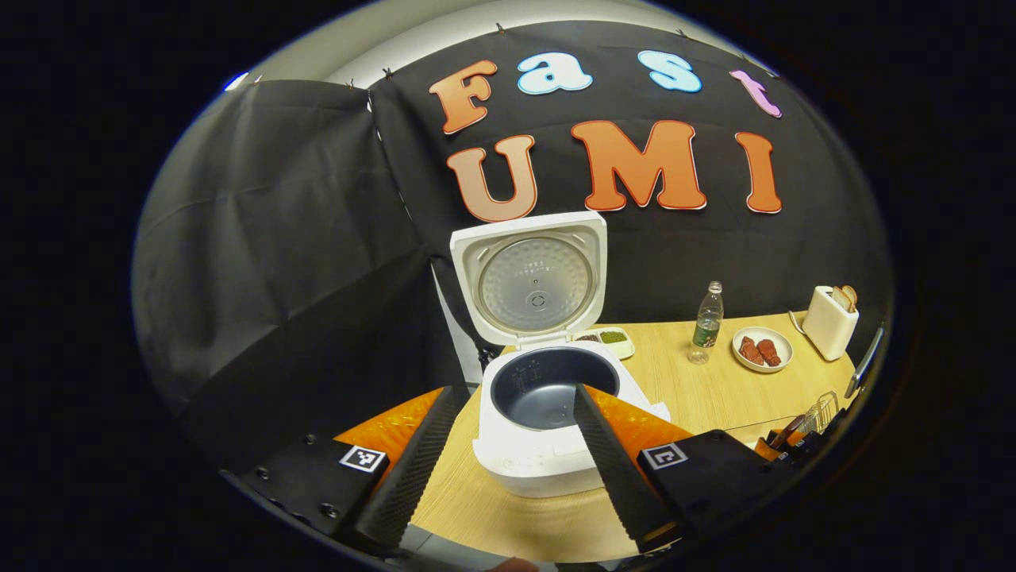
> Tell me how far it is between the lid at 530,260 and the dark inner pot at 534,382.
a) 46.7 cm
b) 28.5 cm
b
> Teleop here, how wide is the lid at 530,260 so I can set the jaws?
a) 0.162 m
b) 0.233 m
b
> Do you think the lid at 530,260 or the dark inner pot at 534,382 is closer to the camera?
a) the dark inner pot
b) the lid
b
